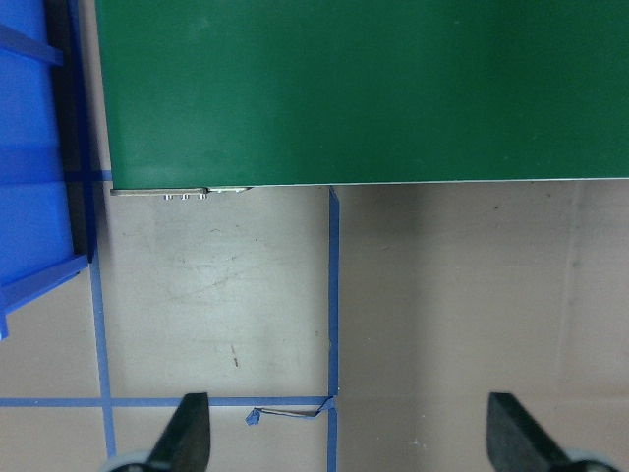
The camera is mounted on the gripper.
Operator: is the camera less than 1000 mm away from the spot at 601,312
(yes/no)
Robot: Yes.
Operator: What is the depth value of the spot at 265,88 in millimetres?
Robot: 365 mm.
Operator: Can you tell me which is farther away, the spot at 109,247 or the spot at 240,173?
Robot: The spot at 109,247.
Operator: How far away does the spot at 574,370 sit from the point where this was shot in millimetres?
Robot: 486 mm.
Operator: How far do you reckon the spot at 277,413 is from the spot at 265,88 in millimetres?
Robot: 331 mm.
